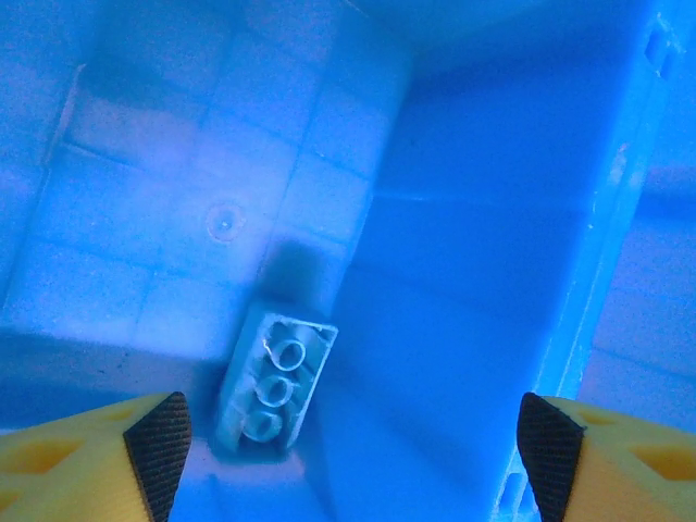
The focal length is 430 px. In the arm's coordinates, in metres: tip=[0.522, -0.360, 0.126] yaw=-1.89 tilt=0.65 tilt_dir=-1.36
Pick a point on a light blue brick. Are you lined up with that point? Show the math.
Light blue brick: at (274, 388)
Going straight down, the gripper lands at: (223, 308)
Offset right in the picture ~ 0.013 m
Offset up in the picture ~ -0.030 m
Picture right, in the arm's axes = (cos(yaw), sin(yaw)) = (cos(-1.89), sin(-1.89)) = (-0.314, -0.949)
Picture up, in the arm's axes = (-sin(yaw), cos(yaw)) = (0.949, -0.314)
Move = offset right * picture right + offset up * picture up = 0.013 * (-0.314, -0.949) + (-0.030) * (0.949, -0.314) = (-0.033, -0.003) m
Goal = tip + move = (0.522, -0.360) + (-0.033, -0.003) = (0.489, -0.363) m
Distance to move = sqrt((-0.033)**2 + (-0.003)**2) = 0.033 m
Lined up (within 0.02 m)? 0.033 >= 0.02, so no
